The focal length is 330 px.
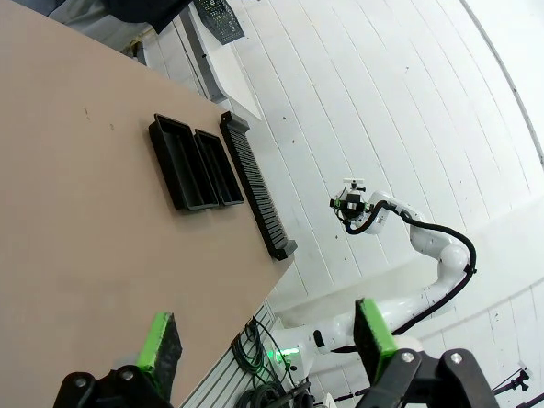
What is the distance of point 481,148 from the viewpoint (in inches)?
73.45

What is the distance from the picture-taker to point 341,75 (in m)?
2.086

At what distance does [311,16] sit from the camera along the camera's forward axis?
83.10 inches

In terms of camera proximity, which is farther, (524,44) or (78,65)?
(524,44)

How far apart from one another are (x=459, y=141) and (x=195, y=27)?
5.622ft

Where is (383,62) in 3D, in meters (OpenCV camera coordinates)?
(0.745, -0.948, 2.010)

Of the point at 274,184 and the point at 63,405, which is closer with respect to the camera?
the point at 63,405

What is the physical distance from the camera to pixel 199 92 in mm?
2309

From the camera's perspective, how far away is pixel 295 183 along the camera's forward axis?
2.178 meters

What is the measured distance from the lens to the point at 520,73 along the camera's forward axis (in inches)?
68.88

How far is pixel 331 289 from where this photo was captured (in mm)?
2114

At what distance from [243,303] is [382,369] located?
0.604m

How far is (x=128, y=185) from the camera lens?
0.465 meters

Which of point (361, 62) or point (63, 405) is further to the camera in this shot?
point (361, 62)

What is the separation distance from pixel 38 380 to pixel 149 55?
2.718 metres

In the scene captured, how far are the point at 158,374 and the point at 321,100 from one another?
2189 mm

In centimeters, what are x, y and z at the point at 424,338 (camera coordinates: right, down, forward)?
(103.3, 91.3, 197.1)

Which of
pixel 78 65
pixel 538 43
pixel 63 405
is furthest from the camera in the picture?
pixel 538 43

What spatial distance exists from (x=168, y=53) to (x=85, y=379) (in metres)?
2.713

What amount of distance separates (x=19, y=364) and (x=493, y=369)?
106.46 inches

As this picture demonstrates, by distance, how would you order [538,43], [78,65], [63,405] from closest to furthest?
[63,405]
[78,65]
[538,43]

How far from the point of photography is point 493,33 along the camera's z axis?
1.786 metres

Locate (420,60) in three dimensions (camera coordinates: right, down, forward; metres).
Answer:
(0.995, -0.974, 1.945)
